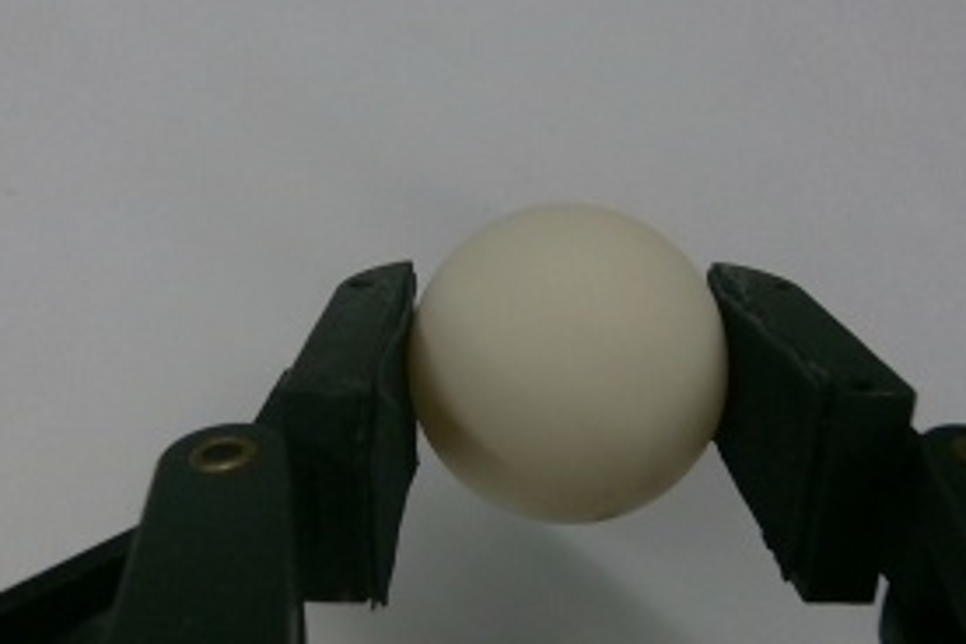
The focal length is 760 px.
The width of the white ball at (568, 341) is 0.036 m.
Looking through the camera, the white ball at (568, 341) is about 0.080 m away.
